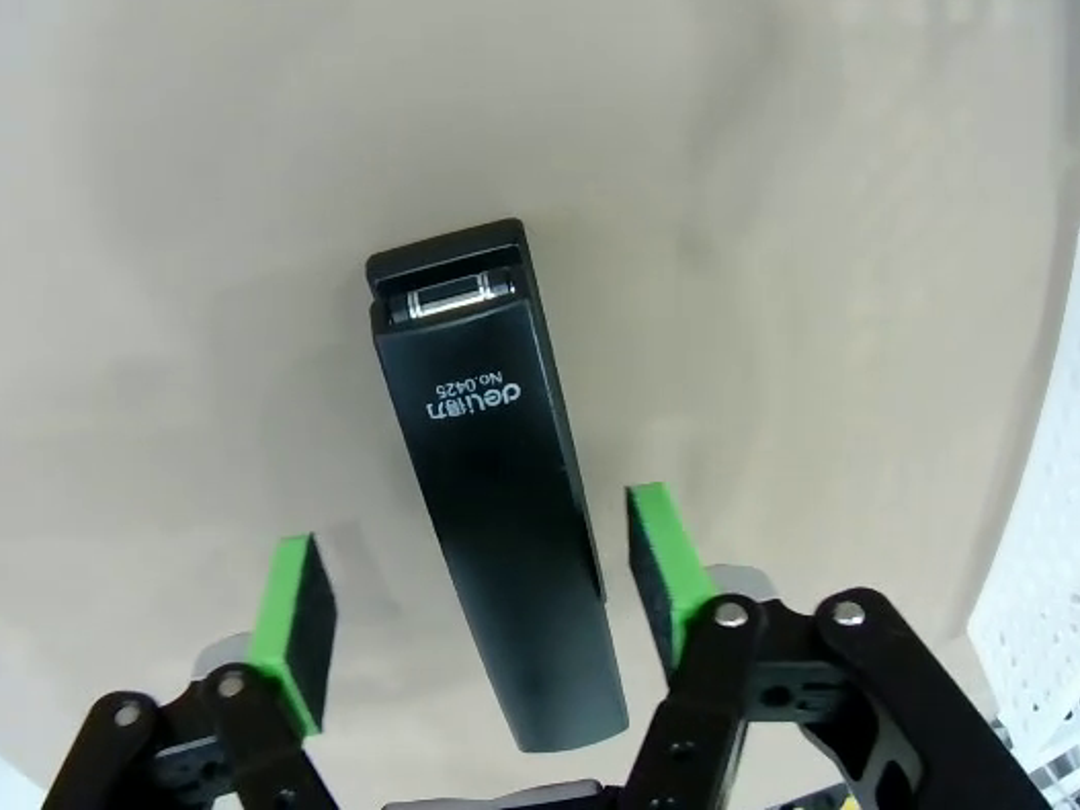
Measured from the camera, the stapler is 0.138 meters away.
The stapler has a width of 0.029 meters.
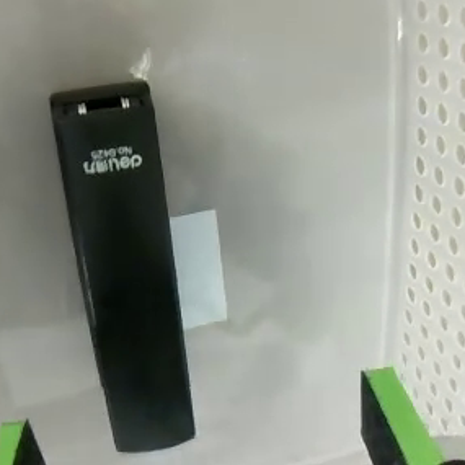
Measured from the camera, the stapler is 0.191 meters away.
